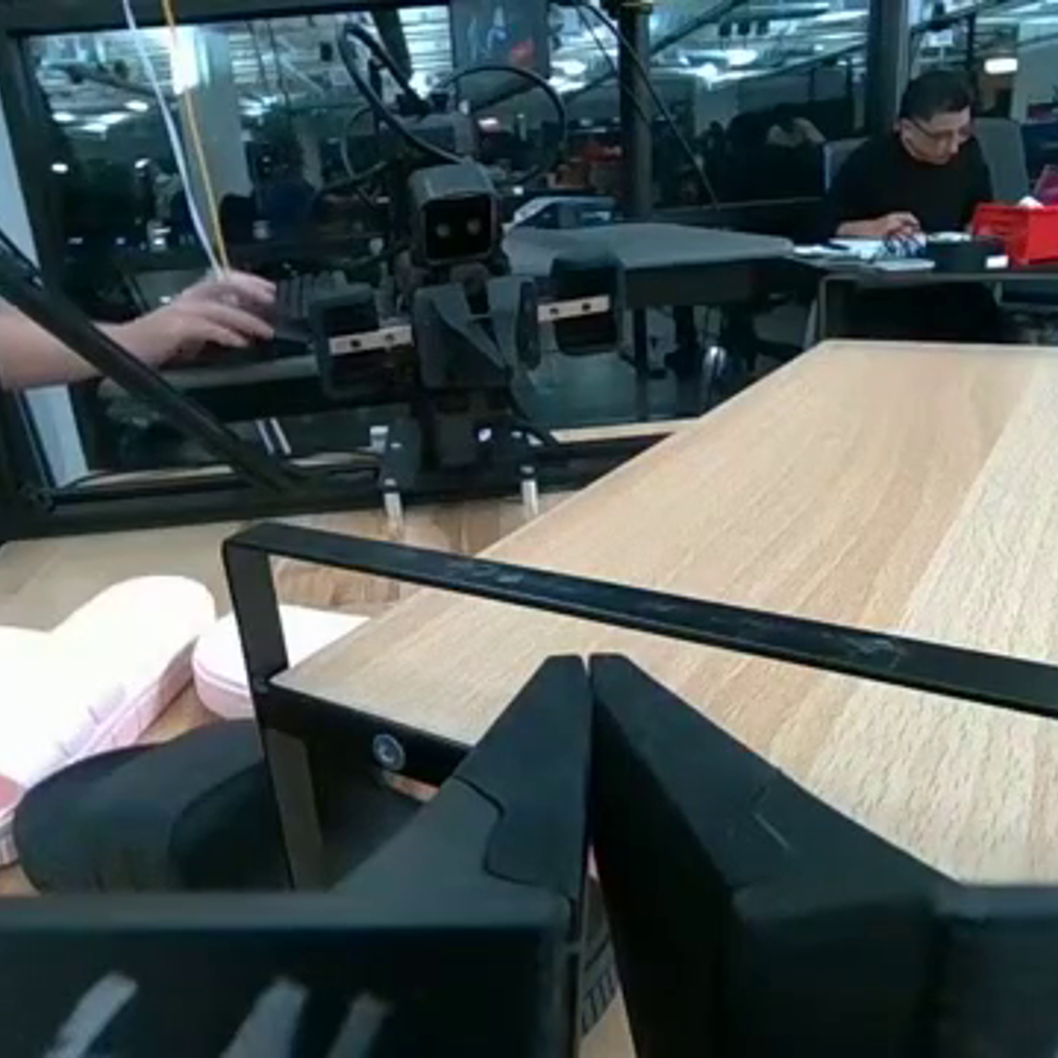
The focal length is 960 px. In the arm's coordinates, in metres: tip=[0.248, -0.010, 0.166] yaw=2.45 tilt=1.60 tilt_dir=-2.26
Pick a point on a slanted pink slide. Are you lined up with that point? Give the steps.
Slanted pink slide: pixel (7, 703)
Where the gripper would land if lowered straight down: (609, 994)
Gap right in the image ≈ -0.228 m
Gap up in the image ≈ 0.252 m
Image right, in the arm's axes = (cos(yaw), sin(yaw)) = (cos(2.45), sin(2.45)) = (-0.770, 0.638)
Image up, in the arm's axes = (-sin(yaw), cos(yaw)) = (-0.638, -0.770)
Move = gap right * image right + gap up * image up = -0.228 * (-0.770, 0.638) + 0.252 * (-0.638, -0.770) = (0.015, -0.340) m
Goal = tip + move = (0.248, -0.010) + (0.015, -0.340) = (0.263, -0.350) m
Distance to move = sqrt(0.015^2 + (-0.340)^2) = 0.340 m
Lined up (within 0.02 m)? 0.340 >= 0.02, so no
